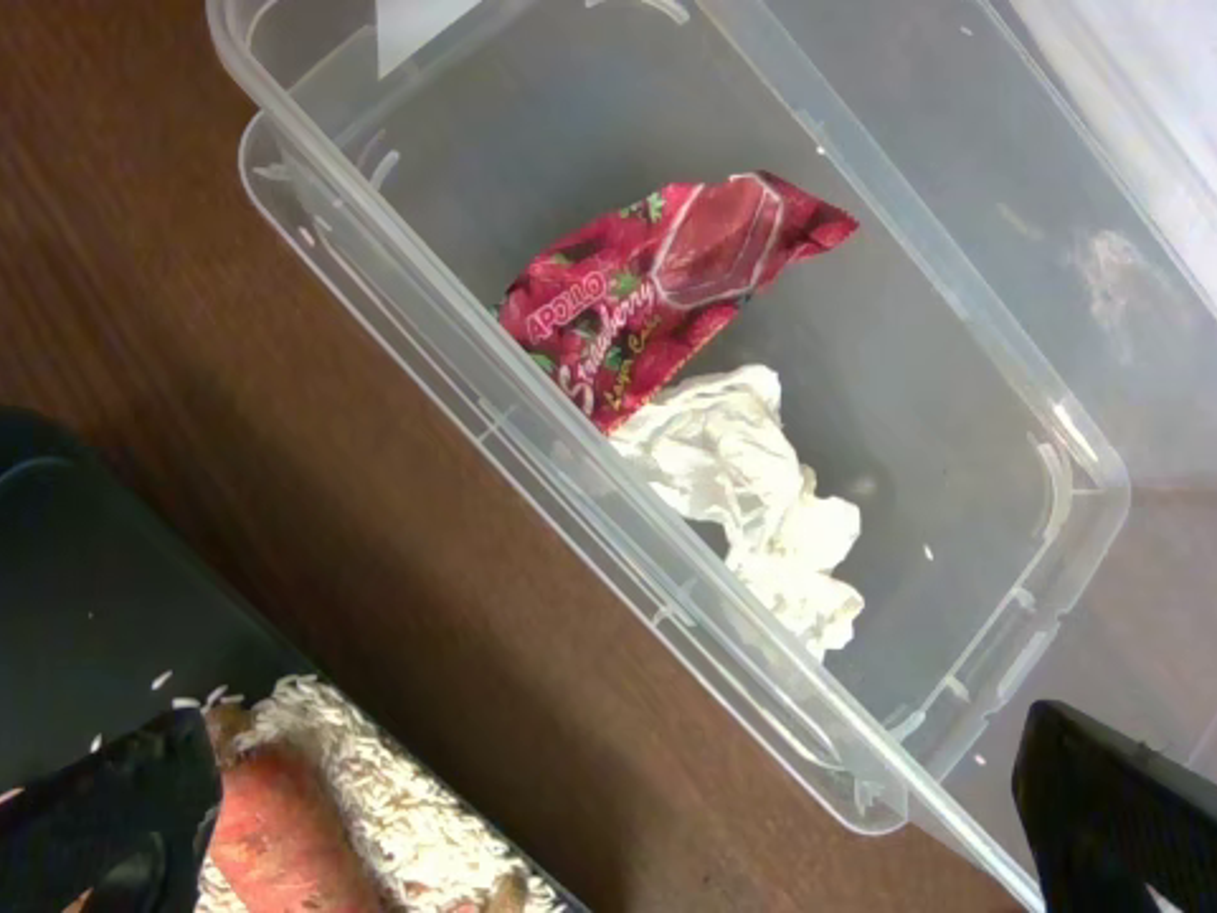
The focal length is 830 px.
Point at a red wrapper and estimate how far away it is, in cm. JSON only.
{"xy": [660, 280], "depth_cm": 27.8}
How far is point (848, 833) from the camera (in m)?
0.30
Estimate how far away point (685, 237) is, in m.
0.28
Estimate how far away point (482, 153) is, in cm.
27.9
